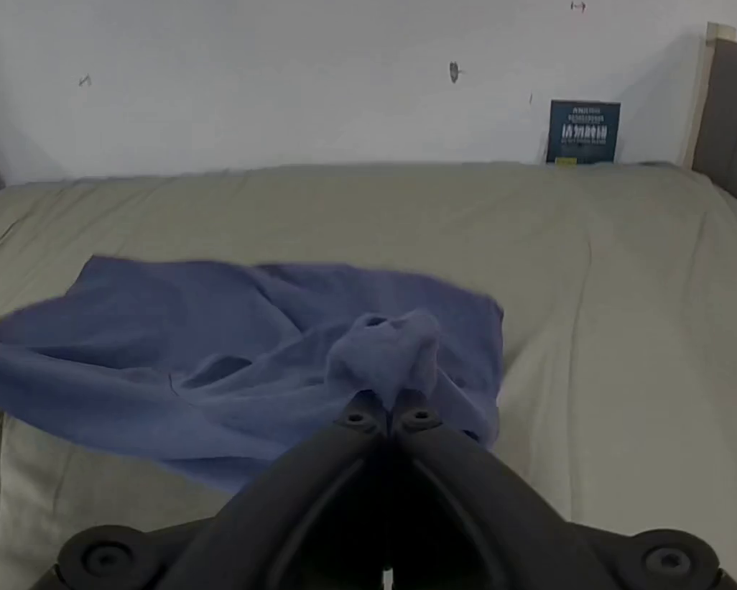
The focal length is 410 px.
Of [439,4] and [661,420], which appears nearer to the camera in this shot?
[661,420]

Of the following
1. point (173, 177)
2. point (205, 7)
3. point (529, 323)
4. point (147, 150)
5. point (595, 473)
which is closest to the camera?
point (595, 473)

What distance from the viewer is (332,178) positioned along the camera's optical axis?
0.787 meters

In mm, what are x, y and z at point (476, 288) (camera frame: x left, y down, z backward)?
(-132, -6, -488)

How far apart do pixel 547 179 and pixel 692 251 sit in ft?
1.032

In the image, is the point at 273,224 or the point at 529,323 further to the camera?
the point at 273,224

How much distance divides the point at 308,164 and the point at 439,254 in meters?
0.491

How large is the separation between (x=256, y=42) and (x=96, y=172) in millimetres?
669

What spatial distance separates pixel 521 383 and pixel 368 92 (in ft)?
2.283

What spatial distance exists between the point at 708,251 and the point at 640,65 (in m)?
0.508

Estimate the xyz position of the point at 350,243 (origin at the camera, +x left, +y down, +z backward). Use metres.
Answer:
(0.026, -0.075, -0.594)

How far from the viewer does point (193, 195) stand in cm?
78.1

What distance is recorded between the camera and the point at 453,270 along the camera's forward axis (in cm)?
52.0

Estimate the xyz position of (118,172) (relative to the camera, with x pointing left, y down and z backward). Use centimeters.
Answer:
(73.9, -32.5, -101.6)

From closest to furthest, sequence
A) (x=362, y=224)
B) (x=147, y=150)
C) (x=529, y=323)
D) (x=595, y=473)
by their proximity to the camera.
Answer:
(x=595, y=473)
(x=529, y=323)
(x=362, y=224)
(x=147, y=150)

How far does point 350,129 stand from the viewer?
2.848 feet

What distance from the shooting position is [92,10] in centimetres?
71.2

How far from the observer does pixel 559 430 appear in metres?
0.332

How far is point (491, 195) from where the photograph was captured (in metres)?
0.671

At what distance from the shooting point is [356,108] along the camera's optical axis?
0.836 m

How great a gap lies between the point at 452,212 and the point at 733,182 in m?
0.577

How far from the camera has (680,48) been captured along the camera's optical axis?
61.8 cm

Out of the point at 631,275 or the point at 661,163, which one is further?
the point at 661,163
